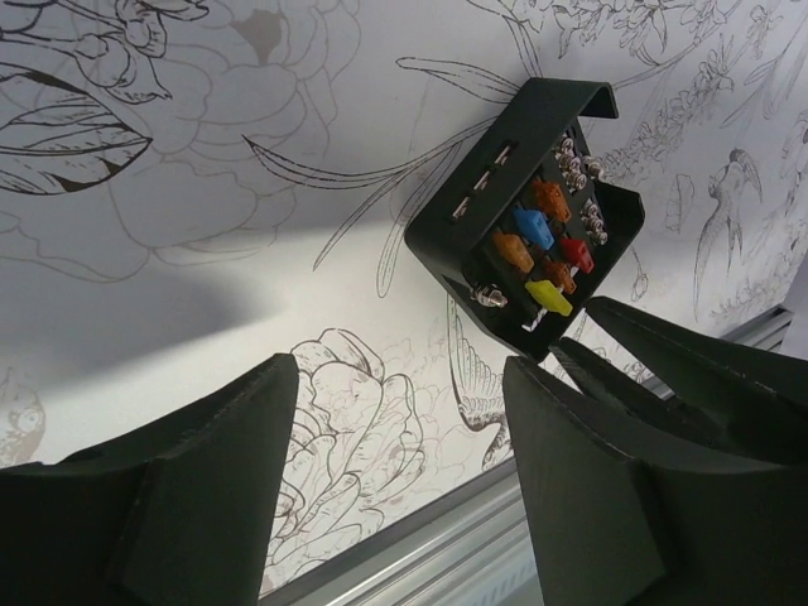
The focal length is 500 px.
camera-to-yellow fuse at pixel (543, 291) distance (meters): 0.199
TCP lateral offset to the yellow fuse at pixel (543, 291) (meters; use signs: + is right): 0.062
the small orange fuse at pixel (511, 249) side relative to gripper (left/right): right
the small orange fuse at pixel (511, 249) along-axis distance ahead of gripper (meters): 0.047
